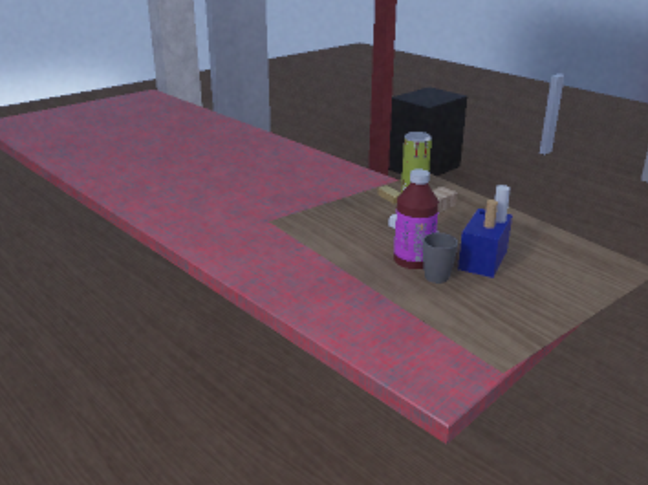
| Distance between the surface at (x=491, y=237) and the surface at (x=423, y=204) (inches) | 5 |
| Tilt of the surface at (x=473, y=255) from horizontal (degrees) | 90 |
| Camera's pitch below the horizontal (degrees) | 28 |
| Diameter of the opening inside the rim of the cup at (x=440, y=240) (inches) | 2 |
